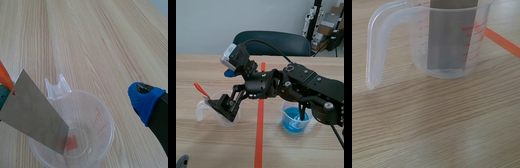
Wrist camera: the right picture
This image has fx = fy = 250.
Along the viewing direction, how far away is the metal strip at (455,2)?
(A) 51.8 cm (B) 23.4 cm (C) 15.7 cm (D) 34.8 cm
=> (B)
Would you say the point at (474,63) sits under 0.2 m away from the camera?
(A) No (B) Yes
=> (A)
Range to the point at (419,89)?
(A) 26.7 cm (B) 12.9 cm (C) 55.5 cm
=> (A)
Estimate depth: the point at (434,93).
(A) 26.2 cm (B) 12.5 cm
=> (A)
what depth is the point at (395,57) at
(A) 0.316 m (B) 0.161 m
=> (A)
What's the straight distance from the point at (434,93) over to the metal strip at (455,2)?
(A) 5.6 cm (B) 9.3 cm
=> (B)
